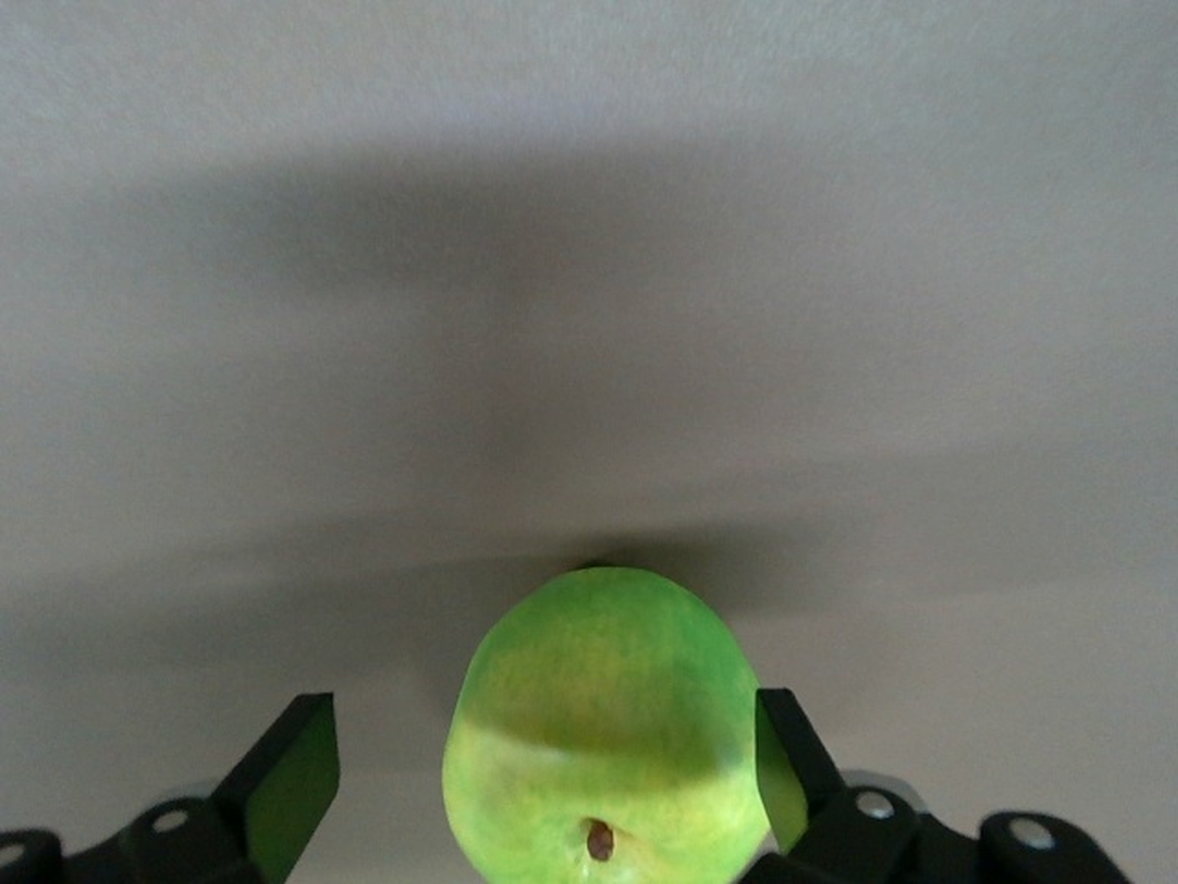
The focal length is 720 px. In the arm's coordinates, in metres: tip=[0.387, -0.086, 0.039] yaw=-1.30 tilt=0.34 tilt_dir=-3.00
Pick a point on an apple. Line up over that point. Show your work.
Apple: pixel (599, 763)
Where the gripper would land: (546, 704)
Offset right in the image ≈ 0.012 m
Offset up in the image ≈ 0.000 m
Image right, in the arm's axes = (cos(yaw), sin(yaw)) = (cos(-1.30), sin(-1.30)) = (0.267, -0.964)
Image up, in the arm's axes = (-sin(yaw), cos(yaw)) = (0.964, 0.267)
Move = offset right × image right + offset up × image up = 0.012 × (0.267, -0.964) + 0.000 × (0.964, 0.267) = (0.003, -0.012) m
Target = tip + move = (0.387, -0.086) + (0.003, -0.012) = (0.390, -0.098) m
Length of the move = √(0.003² + (-0.012)²) = 0.012 m
Lined up to begin with (within 0.02 m)? 0.012 < 0.02, so yes
